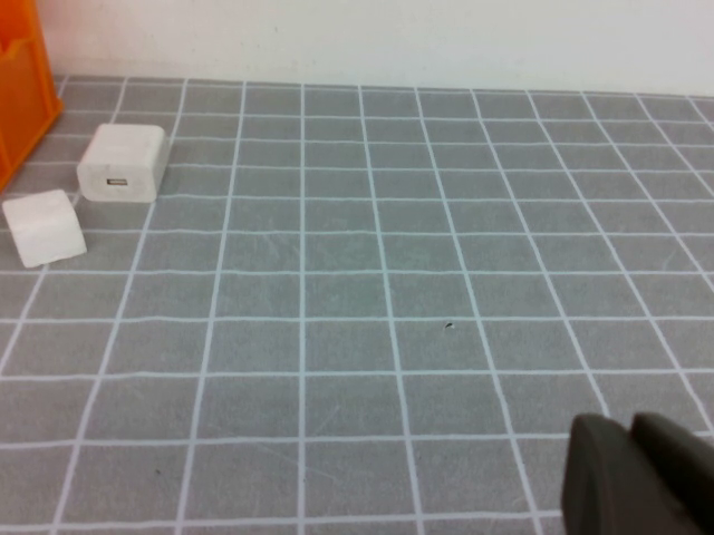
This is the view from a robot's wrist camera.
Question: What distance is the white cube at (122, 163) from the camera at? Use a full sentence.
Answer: Along the camera's viewing axis, the white cube at (122, 163) is 411mm out.

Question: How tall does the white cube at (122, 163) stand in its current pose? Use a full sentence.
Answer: The white cube at (122, 163) rises 27mm from the work surface.

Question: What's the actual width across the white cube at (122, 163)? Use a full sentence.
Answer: In reality, the white cube at (122, 163) is 54mm wide.

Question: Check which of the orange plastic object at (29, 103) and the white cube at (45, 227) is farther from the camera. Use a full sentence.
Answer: Looking at the orange plastic object at (29, 103) and the white cube at (45, 227), the one further back is the orange plastic object.

